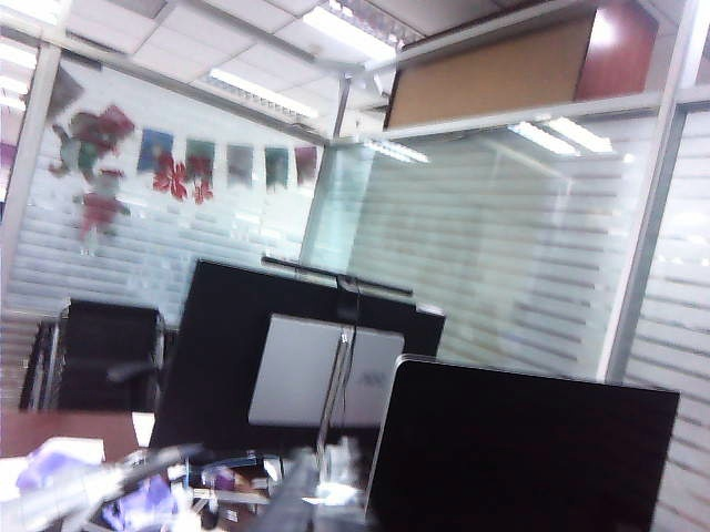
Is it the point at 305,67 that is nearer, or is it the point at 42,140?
the point at 42,140

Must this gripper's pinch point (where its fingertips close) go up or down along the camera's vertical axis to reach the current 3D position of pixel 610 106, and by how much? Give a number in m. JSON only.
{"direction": "up", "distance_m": 0.506}

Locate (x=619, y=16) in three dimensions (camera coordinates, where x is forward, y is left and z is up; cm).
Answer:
(174.1, -88.8, 85.5)

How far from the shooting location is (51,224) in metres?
2.363

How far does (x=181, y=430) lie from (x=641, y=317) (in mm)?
1171

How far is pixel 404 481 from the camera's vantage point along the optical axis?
0.632 metres

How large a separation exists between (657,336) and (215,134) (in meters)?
2.192

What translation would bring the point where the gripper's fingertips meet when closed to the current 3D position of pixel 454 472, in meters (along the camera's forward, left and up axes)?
(0.576, -0.132, -0.239)

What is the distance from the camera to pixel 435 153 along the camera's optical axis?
2.197m

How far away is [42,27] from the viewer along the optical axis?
2.226m

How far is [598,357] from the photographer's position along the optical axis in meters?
1.428

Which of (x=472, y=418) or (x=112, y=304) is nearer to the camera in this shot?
(x=472, y=418)

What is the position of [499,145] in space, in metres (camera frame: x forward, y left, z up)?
(1.897, -0.519, 0.446)

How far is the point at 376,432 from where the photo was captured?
49.50 inches

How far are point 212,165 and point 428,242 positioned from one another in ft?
4.116

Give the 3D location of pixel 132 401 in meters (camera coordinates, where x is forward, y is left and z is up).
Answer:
(2.203, 0.994, -0.597)

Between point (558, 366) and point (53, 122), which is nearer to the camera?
point (558, 366)

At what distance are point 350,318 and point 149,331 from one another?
1.649 meters

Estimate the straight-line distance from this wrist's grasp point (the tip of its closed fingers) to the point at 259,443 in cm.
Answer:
109.0

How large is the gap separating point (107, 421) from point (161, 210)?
1.376 metres

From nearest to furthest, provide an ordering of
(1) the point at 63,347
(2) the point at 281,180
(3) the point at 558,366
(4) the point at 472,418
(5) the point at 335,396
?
(4) the point at 472,418, (5) the point at 335,396, (3) the point at 558,366, (1) the point at 63,347, (2) the point at 281,180

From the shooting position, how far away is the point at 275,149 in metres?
2.777

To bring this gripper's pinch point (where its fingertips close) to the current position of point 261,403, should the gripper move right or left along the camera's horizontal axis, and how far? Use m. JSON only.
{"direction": "left", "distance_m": 0.206}

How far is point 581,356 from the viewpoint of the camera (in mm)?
1471

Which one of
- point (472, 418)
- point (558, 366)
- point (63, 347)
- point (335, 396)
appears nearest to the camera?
point (472, 418)

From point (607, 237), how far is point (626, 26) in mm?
832

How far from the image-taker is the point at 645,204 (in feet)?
4.466
